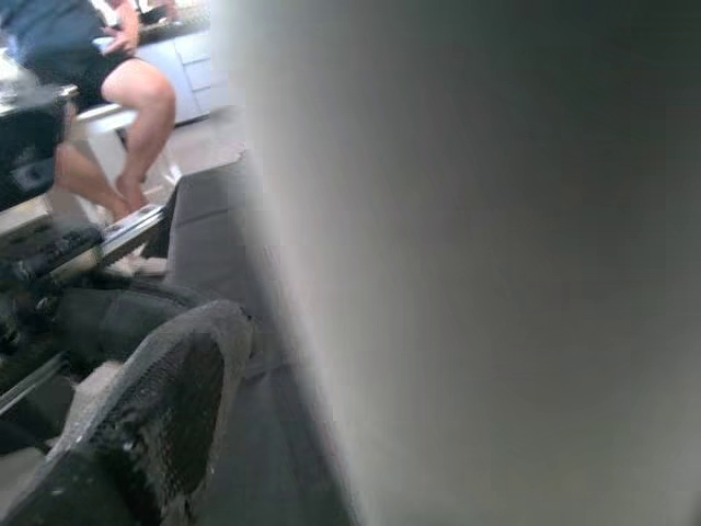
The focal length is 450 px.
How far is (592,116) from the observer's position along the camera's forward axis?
5.3cm

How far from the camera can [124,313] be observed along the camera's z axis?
157 millimetres

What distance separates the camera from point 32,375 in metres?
0.165

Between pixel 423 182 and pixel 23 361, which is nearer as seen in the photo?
pixel 423 182

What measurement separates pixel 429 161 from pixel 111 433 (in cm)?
5.7

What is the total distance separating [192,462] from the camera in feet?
0.228

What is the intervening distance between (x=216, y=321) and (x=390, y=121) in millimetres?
47

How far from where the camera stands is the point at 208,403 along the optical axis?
0.248 ft

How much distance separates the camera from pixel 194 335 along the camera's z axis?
7.5cm

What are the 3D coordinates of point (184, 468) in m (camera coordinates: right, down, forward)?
(-0.025, 0.033, 0.068)

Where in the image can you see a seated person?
(100, 100)

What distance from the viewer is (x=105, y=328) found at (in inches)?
6.05

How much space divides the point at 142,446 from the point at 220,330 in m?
0.024

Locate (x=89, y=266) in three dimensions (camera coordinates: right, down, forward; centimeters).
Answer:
(-9.8, 0.4, 16.7)

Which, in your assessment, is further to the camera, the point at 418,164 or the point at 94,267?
the point at 94,267

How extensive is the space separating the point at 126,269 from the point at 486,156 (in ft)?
0.541

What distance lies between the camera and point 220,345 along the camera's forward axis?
0.079 meters

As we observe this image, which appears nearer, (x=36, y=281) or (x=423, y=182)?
(x=423, y=182)
